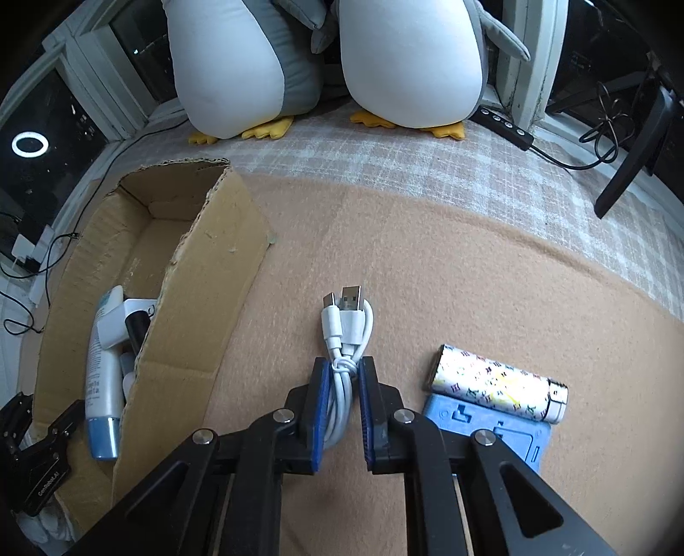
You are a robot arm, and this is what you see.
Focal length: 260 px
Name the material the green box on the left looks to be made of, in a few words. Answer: Cardboard, but the box is brown.
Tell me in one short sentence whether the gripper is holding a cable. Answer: Yes, the gripper is holding a bundled white cable.
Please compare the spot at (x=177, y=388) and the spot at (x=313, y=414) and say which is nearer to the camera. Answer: spot at (x=313, y=414)
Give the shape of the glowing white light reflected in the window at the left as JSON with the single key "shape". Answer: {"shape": "ring"}
